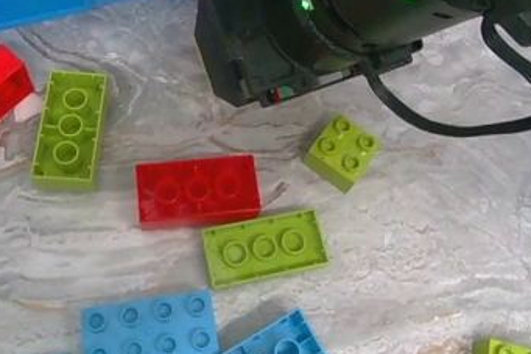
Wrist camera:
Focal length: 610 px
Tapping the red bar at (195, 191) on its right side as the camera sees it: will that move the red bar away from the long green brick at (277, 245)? yes
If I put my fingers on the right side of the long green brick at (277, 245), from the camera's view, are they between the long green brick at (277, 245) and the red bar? no
